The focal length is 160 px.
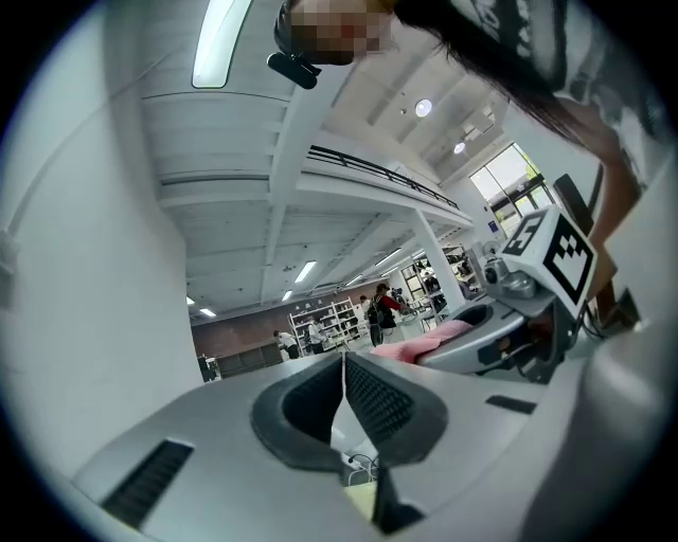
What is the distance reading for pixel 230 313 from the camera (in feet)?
12.98

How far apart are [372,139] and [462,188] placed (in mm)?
4738

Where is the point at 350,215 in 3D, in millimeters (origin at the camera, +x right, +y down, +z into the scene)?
(193, -1056, 2871)

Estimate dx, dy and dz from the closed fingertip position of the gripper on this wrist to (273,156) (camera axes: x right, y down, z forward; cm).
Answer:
(-65.0, -118.4, 117.7)

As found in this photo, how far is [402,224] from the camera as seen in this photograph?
400.5 centimetres

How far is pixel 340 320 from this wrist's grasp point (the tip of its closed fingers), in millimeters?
4930

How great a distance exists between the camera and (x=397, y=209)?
8.653 feet

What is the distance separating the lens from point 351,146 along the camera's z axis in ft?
11.64

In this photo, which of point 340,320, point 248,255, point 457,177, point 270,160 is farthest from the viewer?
point 457,177

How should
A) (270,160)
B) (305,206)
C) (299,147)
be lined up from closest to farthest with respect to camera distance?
(299,147), (270,160), (305,206)

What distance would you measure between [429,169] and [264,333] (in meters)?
8.93

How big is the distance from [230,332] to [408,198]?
5.53 meters

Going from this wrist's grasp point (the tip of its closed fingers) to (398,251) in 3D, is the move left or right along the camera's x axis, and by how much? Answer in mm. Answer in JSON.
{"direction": "right", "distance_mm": 1884}

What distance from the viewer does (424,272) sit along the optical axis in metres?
3.44

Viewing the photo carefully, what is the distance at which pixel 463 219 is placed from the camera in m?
4.87

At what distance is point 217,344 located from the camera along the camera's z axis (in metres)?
3.55

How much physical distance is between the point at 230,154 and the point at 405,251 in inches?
200.03

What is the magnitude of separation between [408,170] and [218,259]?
613.3 centimetres

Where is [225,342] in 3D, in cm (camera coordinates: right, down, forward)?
(-319.3, 197.5, 366.8)

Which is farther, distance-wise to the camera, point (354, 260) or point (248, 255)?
point (354, 260)

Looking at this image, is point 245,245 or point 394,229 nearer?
point 245,245

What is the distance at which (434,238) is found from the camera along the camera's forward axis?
2.71 m

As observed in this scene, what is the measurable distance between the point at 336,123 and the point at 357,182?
270.6cm

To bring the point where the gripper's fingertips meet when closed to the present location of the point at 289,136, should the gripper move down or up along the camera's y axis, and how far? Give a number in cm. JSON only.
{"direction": "up", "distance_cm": 111.5}

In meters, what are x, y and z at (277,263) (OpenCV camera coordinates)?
(-1.466, -0.206, 3.577)

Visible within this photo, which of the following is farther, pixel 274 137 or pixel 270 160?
pixel 270 160

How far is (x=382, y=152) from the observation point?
13.686 ft
